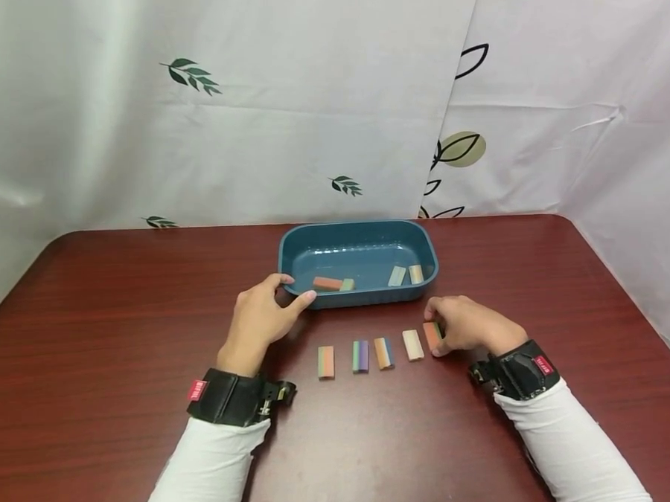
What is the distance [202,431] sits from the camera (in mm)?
354

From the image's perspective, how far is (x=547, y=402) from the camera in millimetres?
331

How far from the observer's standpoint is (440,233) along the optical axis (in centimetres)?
69.4

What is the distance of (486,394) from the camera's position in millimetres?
431

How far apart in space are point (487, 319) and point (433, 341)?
0.113m

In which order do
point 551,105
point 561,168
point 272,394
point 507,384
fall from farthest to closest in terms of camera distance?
point 561,168
point 551,105
point 272,394
point 507,384

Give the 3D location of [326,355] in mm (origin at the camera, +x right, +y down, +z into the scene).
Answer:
(-10, 159, 480)

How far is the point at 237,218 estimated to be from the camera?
685 mm

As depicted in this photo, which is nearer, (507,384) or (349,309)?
(507,384)

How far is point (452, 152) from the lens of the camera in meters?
0.571

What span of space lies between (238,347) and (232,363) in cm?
2.0

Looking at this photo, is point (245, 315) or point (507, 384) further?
point (245, 315)

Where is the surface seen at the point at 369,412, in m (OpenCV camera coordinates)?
(0.044, 0.226, 0.432)

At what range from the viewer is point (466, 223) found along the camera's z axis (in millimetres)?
704

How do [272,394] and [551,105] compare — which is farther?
[551,105]

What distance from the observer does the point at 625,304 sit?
0.510m

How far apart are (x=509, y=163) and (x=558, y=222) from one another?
0.667 ft

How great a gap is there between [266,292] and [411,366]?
226mm

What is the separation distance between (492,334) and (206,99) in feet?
1.646

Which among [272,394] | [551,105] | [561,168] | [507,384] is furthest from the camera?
[561,168]

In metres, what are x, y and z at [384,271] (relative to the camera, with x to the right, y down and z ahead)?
(0.084, 0.038, 0.580)

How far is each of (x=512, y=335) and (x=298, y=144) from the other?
434 mm

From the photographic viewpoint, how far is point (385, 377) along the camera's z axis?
46.6cm
